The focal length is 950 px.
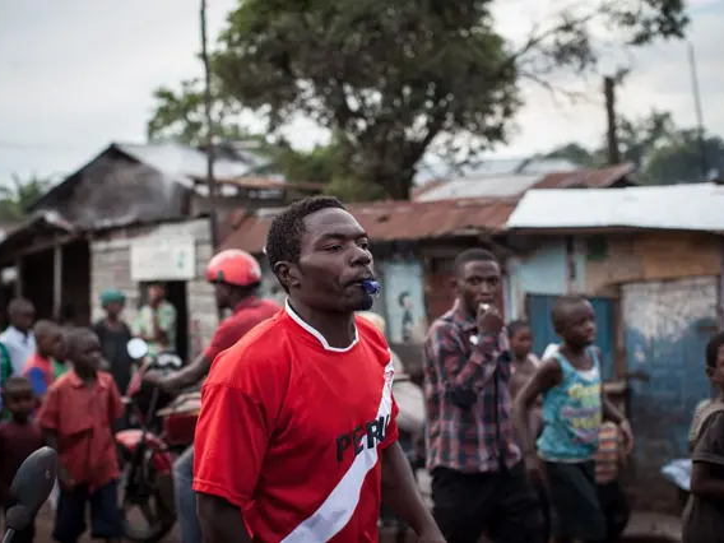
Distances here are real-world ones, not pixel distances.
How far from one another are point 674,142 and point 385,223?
15262mm

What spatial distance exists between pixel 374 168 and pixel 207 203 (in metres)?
3.61

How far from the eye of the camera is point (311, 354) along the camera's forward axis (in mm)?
2821

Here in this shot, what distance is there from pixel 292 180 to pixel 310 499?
18.9 meters

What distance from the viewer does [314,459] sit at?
2.76 meters

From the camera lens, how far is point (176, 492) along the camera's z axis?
237 inches

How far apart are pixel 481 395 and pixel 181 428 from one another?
8.62ft

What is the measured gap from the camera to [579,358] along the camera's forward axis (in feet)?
18.9

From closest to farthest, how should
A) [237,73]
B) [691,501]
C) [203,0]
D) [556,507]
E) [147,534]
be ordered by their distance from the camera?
[691,501] → [556,507] → [147,534] → [203,0] → [237,73]

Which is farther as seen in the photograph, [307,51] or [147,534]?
[307,51]

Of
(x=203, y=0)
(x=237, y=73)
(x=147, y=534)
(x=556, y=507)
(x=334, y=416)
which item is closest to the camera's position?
(x=334, y=416)

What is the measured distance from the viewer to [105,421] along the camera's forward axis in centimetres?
678

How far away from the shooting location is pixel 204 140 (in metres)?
29.2

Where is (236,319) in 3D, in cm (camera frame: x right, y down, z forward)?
(-72, 27, 542)

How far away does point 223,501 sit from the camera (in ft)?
8.66

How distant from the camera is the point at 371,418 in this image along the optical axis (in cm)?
293

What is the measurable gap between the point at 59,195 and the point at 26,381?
1587cm

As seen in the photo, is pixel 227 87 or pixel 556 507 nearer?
pixel 556 507

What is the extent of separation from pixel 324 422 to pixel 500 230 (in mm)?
7123

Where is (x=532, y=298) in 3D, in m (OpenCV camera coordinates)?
(1.81, 0.29, 10.06)

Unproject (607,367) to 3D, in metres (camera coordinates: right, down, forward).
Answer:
(2.38, 0.94, 9.21)

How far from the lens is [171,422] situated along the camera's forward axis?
6.78 meters

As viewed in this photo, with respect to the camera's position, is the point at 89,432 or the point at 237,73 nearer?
the point at 89,432
